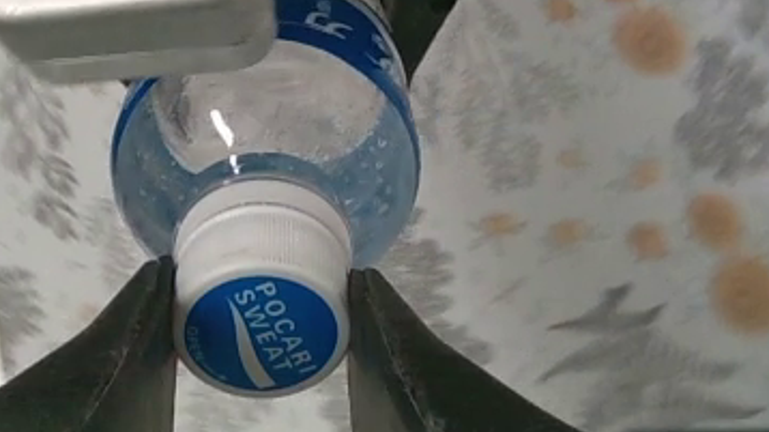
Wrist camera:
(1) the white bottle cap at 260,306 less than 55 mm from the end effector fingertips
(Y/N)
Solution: Y.
